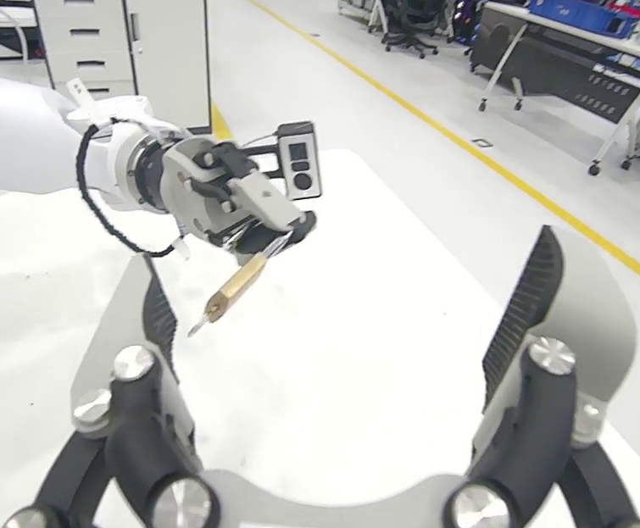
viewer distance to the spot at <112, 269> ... 0.50 m
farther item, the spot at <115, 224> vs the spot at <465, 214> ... the spot at <465, 214>
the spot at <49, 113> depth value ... 0.33 m
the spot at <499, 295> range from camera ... 1.58 m
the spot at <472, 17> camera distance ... 4.81 m
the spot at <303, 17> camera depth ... 4.96 m
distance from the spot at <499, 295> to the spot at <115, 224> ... 1.43 m
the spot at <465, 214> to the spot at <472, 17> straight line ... 4.19 m
